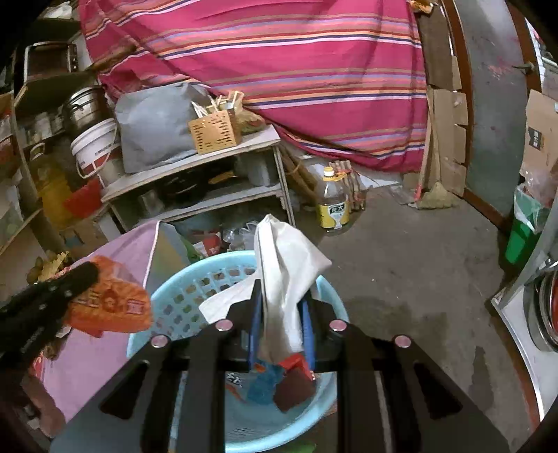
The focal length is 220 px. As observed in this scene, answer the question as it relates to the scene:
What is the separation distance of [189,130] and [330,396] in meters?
0.820

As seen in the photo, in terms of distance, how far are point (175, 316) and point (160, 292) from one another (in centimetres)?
4.5

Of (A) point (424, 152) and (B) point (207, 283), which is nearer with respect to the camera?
(B) point (207, 283)

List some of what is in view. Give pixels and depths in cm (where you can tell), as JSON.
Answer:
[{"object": "basket", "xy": [181, 296], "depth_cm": 27.2}, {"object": "wrapper", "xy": [112, 303]}, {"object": "tissue", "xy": [283, 279], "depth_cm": 11.0}]

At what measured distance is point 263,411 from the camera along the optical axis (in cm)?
27.1

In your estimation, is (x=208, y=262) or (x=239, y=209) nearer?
(x=208, y=262)

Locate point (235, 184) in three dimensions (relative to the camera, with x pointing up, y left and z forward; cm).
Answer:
(18.7, 18.5, 87.1)

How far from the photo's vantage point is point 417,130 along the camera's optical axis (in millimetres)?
1019

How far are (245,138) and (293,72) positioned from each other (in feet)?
1.410

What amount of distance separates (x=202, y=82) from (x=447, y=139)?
4.747 feet

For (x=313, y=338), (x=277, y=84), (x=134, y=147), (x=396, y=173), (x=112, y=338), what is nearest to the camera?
(x=313, y=338)

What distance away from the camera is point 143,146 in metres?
0.701

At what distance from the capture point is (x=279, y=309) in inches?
3.97

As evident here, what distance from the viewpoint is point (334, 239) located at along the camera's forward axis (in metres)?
1.029

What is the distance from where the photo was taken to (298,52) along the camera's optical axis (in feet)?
2.432

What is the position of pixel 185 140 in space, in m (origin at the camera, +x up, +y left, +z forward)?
(0.325, 0.347, 0.691)

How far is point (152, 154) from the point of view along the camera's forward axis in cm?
72.4

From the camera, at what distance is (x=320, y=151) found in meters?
1.077
